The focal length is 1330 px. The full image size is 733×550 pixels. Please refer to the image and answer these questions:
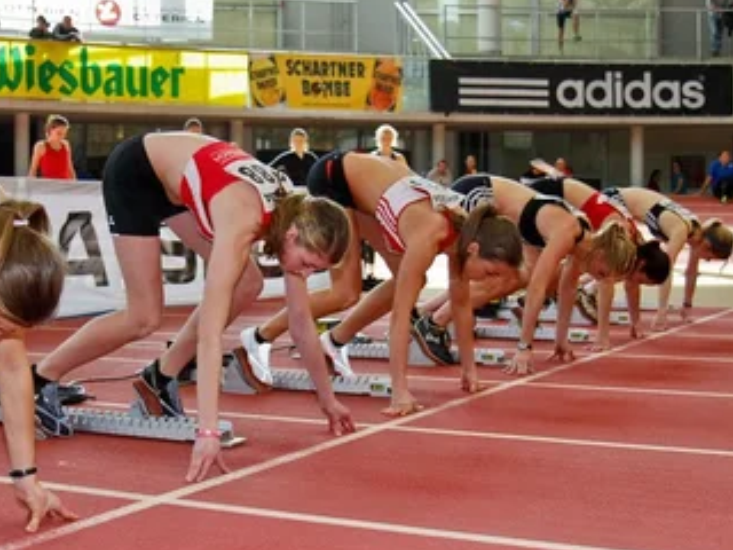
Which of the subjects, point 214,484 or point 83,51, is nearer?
point 214,484

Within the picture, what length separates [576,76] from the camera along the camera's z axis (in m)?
27.1

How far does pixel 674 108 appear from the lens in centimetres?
2740

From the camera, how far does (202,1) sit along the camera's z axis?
24.7 metres

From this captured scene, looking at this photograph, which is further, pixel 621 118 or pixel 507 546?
pixel 621 118

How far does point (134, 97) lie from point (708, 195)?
11.8 metres

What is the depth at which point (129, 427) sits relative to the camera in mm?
5878

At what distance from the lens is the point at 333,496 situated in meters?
4.69

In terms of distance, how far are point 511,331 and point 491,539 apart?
22.9 ft

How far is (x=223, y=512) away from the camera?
14.5 ft

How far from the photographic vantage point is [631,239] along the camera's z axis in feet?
29.7

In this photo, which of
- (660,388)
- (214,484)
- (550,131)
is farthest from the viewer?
(550,131)

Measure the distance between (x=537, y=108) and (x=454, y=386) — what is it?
63.5 ft

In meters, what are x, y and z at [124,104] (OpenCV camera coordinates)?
(-4.13, -2.92, 22.50)

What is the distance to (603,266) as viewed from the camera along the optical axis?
27.4ft

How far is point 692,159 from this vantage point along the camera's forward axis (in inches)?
1268

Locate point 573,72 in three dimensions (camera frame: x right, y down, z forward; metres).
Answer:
(4.14, -4.07, 27.03)

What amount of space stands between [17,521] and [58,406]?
5.51ft

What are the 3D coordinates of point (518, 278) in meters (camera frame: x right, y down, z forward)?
(0.77, 0.02, 6.87)

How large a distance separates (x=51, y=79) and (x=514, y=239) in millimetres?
16658

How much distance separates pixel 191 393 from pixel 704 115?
21.8 metres

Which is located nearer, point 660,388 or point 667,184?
point 660,388

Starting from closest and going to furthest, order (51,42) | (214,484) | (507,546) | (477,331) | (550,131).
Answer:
(507,546) → (214,484) → (477,331) → (51,42) → (550,131)
